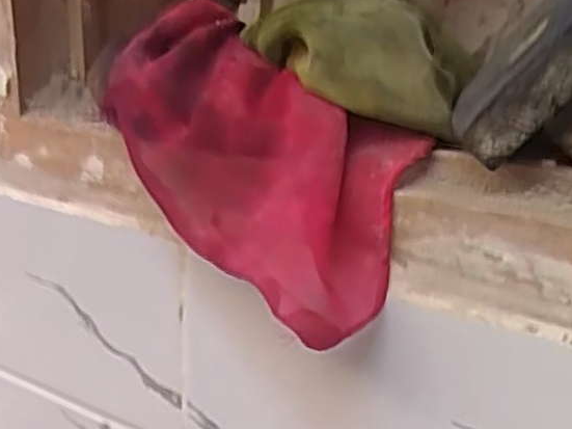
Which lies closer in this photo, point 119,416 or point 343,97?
point 343,97

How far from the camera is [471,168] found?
1.076 feet

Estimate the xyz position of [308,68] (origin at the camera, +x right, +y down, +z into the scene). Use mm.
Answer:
(9, -59, 334)

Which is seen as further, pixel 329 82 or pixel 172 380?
pixel 172 380

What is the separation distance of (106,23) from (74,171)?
9.2cm

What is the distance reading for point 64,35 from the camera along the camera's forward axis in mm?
445

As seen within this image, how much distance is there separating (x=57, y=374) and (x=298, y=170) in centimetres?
21.9

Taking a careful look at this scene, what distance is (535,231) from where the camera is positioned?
0.282 m

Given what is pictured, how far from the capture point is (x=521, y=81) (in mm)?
286

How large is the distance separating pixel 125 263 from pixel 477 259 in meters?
0.185

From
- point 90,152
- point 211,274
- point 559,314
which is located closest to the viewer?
point 559,314

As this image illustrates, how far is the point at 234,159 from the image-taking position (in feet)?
1.141

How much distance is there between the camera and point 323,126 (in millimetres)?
328

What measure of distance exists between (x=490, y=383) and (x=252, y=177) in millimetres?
128

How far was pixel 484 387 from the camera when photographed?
0.978 feet

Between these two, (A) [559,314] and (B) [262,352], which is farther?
(B) [262,352]

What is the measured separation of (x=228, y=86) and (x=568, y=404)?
188 mm

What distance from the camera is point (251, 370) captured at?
1.197 ft

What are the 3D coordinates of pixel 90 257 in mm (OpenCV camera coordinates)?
(-102, 22, 416)

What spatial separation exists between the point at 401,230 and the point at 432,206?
15 millimetres

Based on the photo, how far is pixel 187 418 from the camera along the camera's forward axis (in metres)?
0.398

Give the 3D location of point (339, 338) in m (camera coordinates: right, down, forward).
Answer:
(0.021, 0.048, 0.309)

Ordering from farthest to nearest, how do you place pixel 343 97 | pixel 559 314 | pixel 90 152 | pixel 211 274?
pixel 90 152 → pixel 211 274 → pixel 343 97 → pixel 559 314
